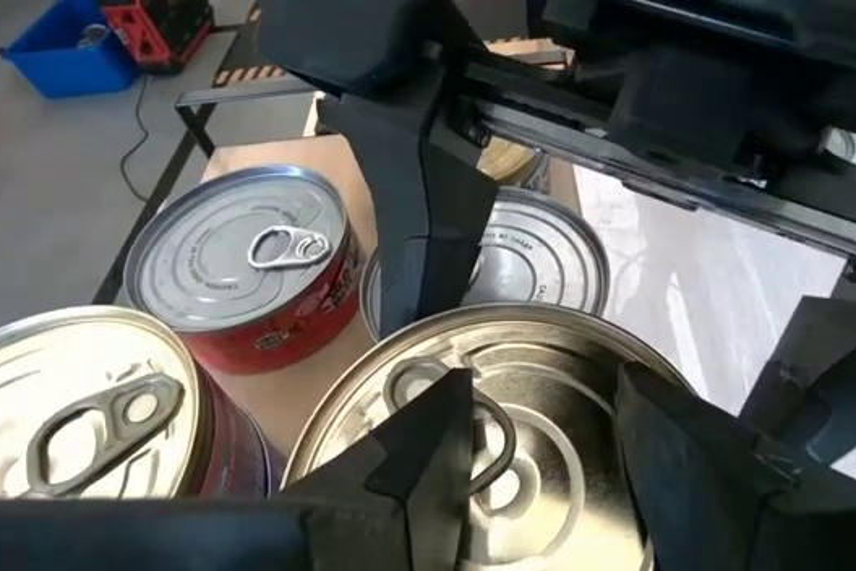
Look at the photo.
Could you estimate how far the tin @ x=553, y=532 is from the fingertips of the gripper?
2.7 cm
